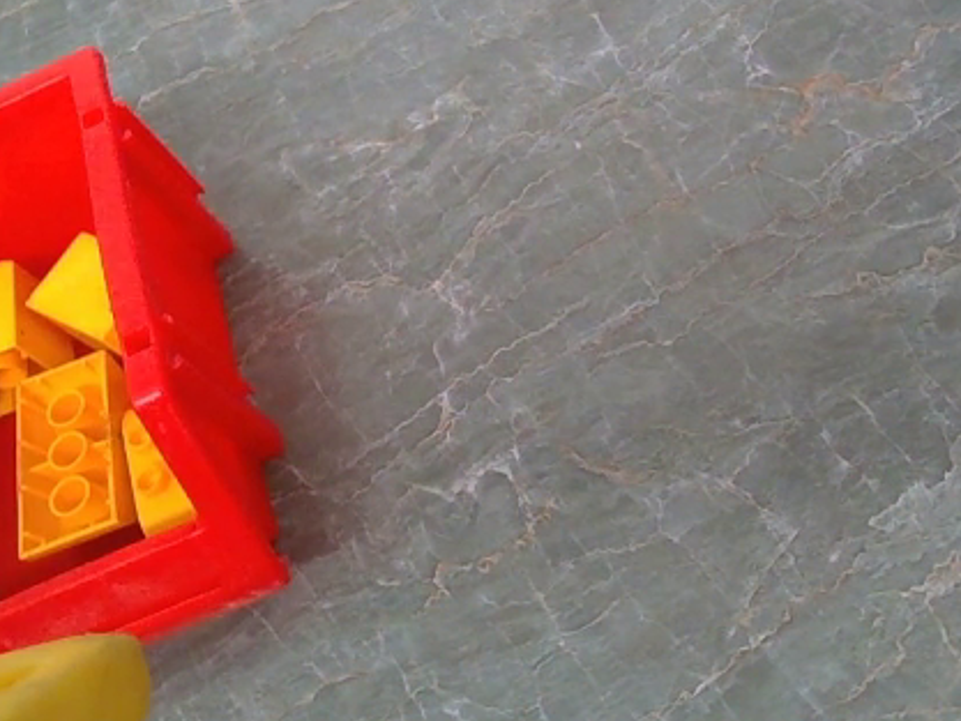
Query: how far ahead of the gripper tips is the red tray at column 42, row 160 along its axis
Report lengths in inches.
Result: 9.2 in.
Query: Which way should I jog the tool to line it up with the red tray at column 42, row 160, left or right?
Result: Left.
